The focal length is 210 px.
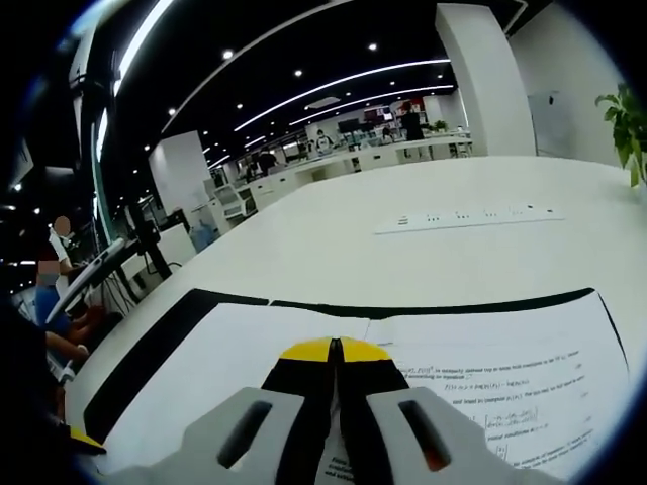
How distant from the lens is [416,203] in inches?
13.16

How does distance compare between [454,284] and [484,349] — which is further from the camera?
[454,284]

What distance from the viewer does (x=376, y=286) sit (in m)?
0.180

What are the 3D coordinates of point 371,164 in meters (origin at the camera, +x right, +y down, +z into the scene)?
(0.396, -0.837, 2.006)

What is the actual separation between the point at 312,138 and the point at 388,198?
568.2 cm

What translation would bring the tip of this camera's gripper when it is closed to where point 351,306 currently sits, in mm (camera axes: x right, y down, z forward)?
(11, -14, 40)

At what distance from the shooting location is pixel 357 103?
16.902 feet

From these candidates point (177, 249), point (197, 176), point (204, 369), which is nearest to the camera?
point (204, 369)

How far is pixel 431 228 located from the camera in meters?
0.243

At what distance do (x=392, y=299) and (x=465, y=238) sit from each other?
11.6cm

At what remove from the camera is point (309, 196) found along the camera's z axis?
0.655 metres

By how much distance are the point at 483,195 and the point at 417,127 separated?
418.3cm

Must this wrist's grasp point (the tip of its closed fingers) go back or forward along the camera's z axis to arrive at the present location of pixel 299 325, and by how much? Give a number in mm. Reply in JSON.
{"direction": "forward", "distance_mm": 29}

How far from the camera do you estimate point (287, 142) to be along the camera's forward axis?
5319 millimetres

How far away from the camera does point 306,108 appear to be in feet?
16.643

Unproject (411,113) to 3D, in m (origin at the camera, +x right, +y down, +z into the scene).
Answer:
(1.575, -2.642, 3.399)

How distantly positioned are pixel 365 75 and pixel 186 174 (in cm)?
448.2

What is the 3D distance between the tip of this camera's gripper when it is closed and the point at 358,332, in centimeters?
1.5

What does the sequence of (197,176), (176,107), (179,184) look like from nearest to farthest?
1. (176,107)
2. (179,184)
3. (197,176)

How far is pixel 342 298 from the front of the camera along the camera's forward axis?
7.06 inches

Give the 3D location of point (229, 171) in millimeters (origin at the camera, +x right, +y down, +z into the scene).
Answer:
(-2795, -2087, 5105)

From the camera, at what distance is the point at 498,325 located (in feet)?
0.305

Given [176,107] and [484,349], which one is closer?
[484,349]

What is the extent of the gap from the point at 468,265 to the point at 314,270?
16.0 cm

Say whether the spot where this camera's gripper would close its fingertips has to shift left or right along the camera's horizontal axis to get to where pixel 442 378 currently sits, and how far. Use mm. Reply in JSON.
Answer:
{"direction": "right", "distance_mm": 51}

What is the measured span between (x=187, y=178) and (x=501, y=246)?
4.837 m

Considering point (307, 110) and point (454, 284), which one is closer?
point (454, 284)
